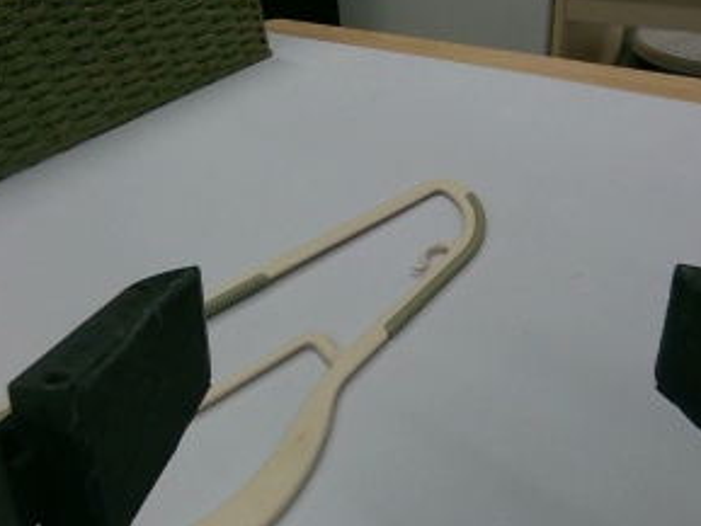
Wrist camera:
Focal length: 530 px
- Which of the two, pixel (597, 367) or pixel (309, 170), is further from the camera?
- pixel (309, 170)
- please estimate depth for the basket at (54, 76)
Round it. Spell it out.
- forty-three centimetres
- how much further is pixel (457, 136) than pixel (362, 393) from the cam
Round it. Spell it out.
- sixteen centimetres
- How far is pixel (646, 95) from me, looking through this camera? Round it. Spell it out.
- thirty-nine centimetres
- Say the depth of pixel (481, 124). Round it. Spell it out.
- thirty-nine centimetres
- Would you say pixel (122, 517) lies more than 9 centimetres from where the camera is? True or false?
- false
